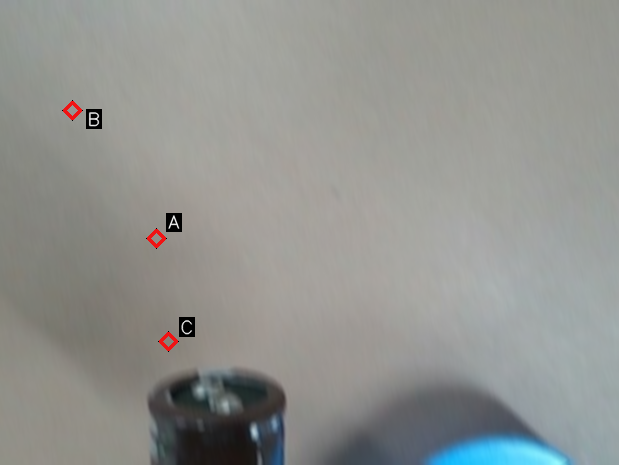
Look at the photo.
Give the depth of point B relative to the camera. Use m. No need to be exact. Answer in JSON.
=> {"result_m": 0.22}
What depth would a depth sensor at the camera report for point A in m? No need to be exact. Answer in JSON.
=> {"result_m": 0.23}
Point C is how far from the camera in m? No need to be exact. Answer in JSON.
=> {"result_m": 0.23}
